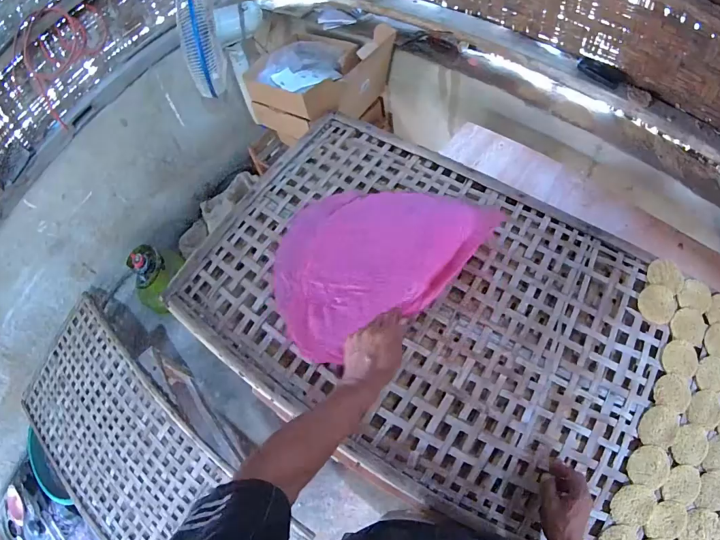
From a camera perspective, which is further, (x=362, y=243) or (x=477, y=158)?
(x=477, y=158)

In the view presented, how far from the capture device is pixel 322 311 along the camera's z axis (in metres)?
0.728

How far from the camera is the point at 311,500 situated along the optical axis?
3.991 ft

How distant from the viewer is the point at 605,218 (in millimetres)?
744

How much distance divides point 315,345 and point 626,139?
83.7cm

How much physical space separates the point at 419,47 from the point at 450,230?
568 millimetres

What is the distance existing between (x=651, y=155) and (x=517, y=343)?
22.81 inches

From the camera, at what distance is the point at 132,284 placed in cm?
147.0

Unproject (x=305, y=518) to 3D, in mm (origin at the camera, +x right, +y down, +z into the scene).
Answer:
(-220, 794, 1178)

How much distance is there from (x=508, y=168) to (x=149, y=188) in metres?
1.255

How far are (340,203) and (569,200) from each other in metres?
0.473

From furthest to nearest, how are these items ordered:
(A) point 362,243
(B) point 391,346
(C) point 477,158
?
(C) point 477,158
(A) point 362,243
(B) point 391,346

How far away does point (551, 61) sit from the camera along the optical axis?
2.615 feet

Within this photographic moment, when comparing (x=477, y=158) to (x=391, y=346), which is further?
(x=477, y=158)

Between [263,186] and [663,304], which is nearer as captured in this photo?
[663,304]

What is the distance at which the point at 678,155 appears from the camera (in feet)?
2.436

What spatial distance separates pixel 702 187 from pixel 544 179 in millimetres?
383

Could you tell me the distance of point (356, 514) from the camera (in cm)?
118.3

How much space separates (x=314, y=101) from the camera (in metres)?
0.981

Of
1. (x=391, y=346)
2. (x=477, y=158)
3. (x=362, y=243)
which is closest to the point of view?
(x=391, y=346)

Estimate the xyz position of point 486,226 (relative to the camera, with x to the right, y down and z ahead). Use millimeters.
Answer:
(240, -81, 766)

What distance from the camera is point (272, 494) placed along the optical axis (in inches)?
13.52

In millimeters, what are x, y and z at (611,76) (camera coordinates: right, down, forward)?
(550, -439, 744)
